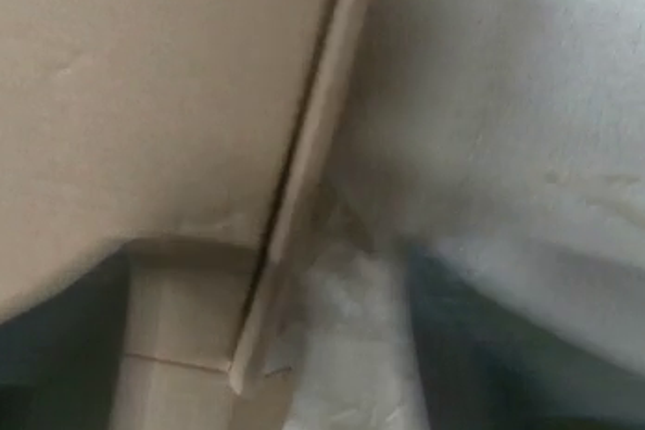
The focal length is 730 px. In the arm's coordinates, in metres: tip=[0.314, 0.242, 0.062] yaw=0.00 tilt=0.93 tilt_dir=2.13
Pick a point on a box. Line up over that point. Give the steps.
Box: pixel (67, 60)
Where the gripper would land: (267, 252)
Gap right in the image ≈ -0.023 m
Gap up in the image ≈ 0.039 m
Image right, in the arm's axes = (cos(yaw), sin(yaw)) = (cos(0.00), sin(0.00)) = (1.000, 0.000)
Image up, in the arm's axes = (-sin(yaw), cos(yaw)) = (0.000, 1.000)
Move = gap right × image right + gap up × image up = -0.023 × (1.000, 0.000) + 0.039 × (0.000, 1.000) = (-0.023, 0.039) m
Target = tip + move = (0.314, 0.242) + (-0.023, 0.039) = (0.291, 0.281) m
Distance to move = √((-0.023)² + 0.039²) = 0.045 m
Lined up to begin with (within 0.02 m)? 0.045 ≥ 0.02, so no
